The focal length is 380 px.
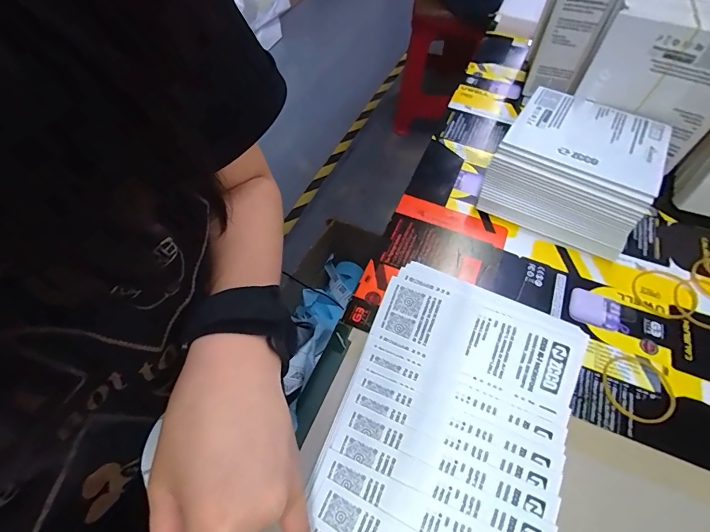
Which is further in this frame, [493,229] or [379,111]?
[379,111]

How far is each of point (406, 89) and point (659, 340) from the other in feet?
5.21

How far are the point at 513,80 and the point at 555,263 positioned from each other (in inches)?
11.56

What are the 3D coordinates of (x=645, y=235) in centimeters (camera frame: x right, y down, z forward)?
(25.4, -2.6, 33.6)

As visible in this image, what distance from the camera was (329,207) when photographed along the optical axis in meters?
1.54

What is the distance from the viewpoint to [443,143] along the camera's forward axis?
0.41 meters

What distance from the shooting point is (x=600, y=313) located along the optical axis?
0.970ft

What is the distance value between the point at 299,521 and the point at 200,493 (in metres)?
0.06

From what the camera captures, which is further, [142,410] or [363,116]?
[363,116]

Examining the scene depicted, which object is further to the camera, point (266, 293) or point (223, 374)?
point (266, 293)

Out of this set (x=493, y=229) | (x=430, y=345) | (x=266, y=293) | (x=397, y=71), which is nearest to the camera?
(x=266, y=293)

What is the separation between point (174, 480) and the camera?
16.5 cm

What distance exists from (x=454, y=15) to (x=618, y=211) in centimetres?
128.1

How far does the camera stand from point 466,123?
437 millimetres

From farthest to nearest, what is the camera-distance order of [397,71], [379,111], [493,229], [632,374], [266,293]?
[397,71], [379,111], [493,229], [632,374], [266,293]

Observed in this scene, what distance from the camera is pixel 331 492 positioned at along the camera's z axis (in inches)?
8.13

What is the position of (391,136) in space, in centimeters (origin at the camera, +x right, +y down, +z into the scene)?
(15.5, -55.1, 163.3)

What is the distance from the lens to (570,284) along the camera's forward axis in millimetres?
313

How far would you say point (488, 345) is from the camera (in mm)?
233

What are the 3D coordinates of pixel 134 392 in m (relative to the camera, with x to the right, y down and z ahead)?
(-0.126, 0.072, 0.219)

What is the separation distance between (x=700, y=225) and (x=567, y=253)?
0.450 ft

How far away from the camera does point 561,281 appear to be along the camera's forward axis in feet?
1.03

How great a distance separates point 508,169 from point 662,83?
16.2 centimetres
